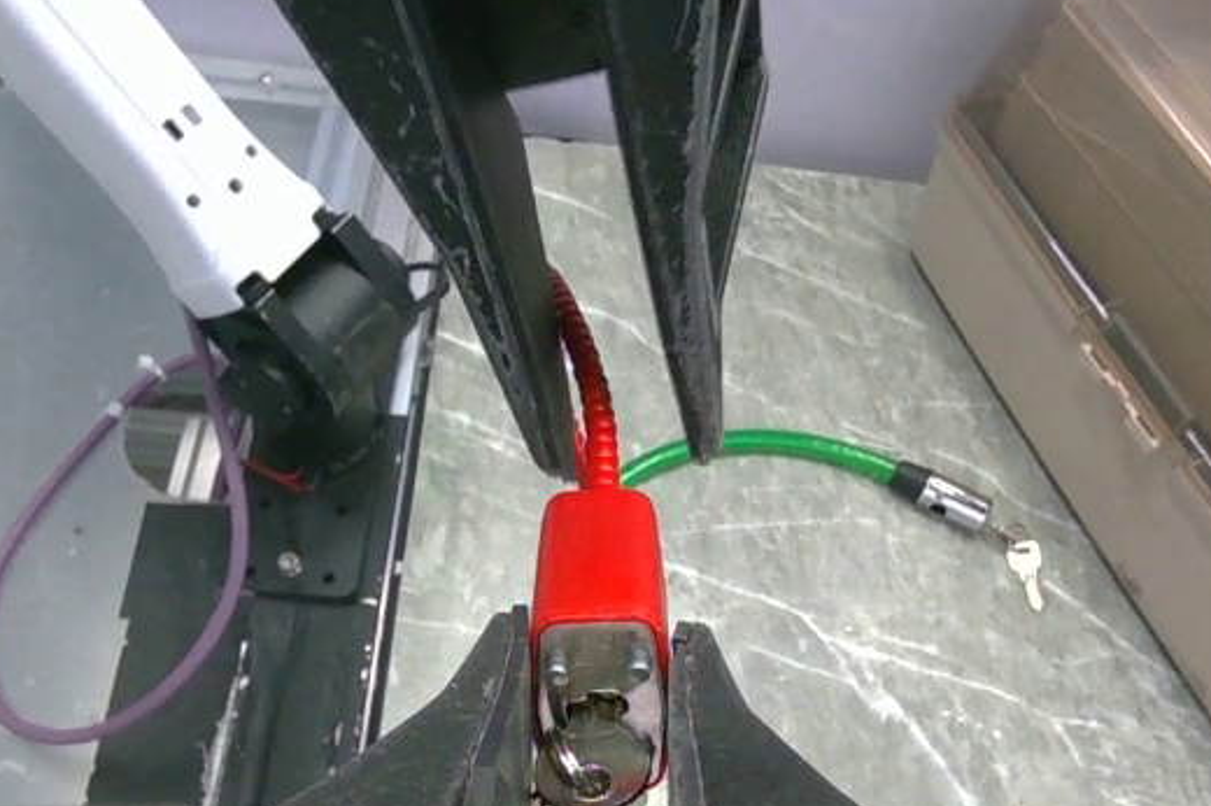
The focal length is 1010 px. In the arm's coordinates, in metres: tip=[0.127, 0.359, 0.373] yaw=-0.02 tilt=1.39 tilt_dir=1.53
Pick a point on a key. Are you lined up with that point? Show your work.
Key: at (588, 767)
Spot straight below the gripper: (610, 643)
Error right in the picture ≈ -0.004 m
Error up in the picture ≈ -0.024 m
Picture right, in the arm's axes = (cos(yaw), sin(yaw)) = (cos(-0.02), sin(-0.02)) = (1.000, -0.020)
Picture up, in the arm's axes = (-sin(yaw), cos(yaw)) = (0.020, 1.000)
Move = error right * picture right + error up * picture up = -0.004 * (1.000, -0.020) + (-0.024) * (0.020, 1.000) = (-0.004, -0.024) m
Goal = tip + move = (0.127, 0.359) + (-0.004, -0.024) = (0.123, 0.335) m
Length of the move = sqrt((-0.004)^2 + (-0.024)^2) = 0.024 m
Lined up (within 0.02 m)? 0.024 >= 0.02, so no
